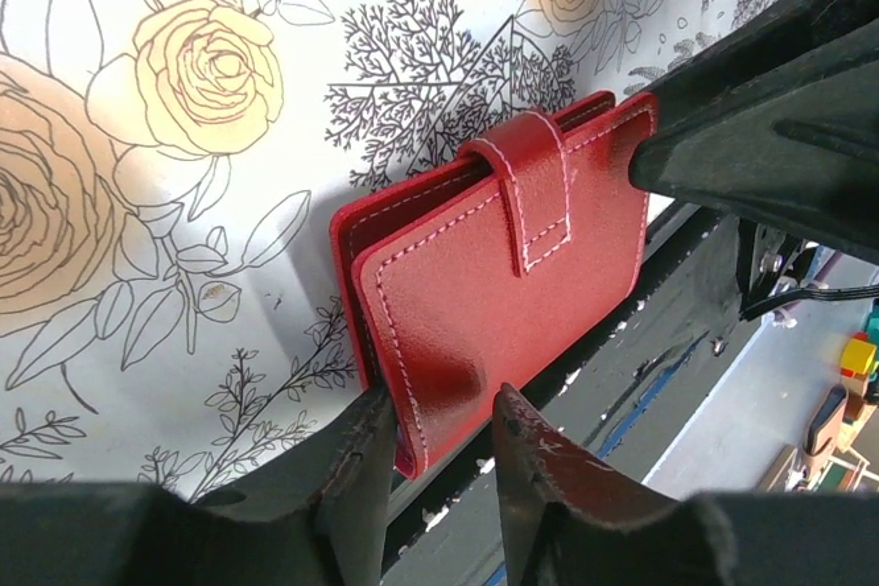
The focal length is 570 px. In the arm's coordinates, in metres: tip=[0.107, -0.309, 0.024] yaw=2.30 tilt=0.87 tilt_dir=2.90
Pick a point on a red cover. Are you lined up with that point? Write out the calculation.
Red cover: at (487, 254)
Going straight down, the gripper lands at: (441, 394)
Offset right in the picture ~ 0.006 m
Offset up in the picture ~ 0.039 m
Picture right, in the arm's axes = (cos(yaw), sin(yaw)) = (cos(2.30), sin(2.30)) = (-0.666, 0.746)
Picture up, in the arm's axes = (-sin(yaw), cos(yaw)) = (-0.746, -0.666)
Move = offset right * picture right + offset up * picture up = 0.006 * (-0.666, 0.746) + 0.039 * (-0.746, -0.666) = (-0.033, -0.021) m
Target = tip + move = (0.107, -0.309) + (-0.033, -0.021) = (0.074, -0.330) m
Length of the move = sqrt((-0.033)**2 + (-0.021)**2) = 0.039 m
Lined up (within 0.02 m)? 0.039 >= 0.02, so no
